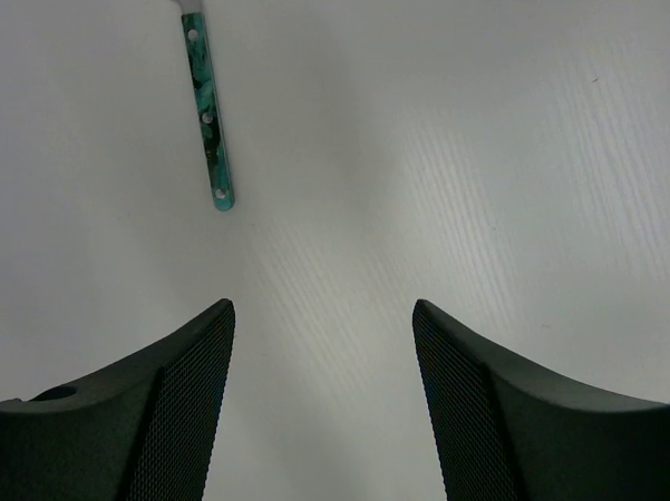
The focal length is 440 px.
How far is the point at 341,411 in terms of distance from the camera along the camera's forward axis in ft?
1.045

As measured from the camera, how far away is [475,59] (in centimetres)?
24.8

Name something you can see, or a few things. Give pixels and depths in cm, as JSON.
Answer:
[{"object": "marbled teal handle", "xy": [209, 114], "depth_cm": 26.4}]

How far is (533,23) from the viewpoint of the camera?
0.790ft

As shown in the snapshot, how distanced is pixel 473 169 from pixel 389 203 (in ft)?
0.176

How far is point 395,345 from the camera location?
0.301m

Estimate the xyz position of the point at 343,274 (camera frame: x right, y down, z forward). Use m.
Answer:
(0.006, 0.016, 0.290)

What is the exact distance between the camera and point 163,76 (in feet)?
0.867

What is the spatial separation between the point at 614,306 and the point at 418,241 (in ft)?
0.440

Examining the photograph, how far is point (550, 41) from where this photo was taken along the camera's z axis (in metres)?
0.242

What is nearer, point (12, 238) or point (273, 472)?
point (12, 238)

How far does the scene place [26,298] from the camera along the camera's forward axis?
0.315m

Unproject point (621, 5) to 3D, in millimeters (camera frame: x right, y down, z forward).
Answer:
(154, -132, 235)

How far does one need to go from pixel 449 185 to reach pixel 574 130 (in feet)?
0.252

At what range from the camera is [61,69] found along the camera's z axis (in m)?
0.268

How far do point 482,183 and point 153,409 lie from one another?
0.767 feet

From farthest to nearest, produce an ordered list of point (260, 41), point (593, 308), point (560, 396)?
point (593, 308), point (260, 41), point (560, 396)
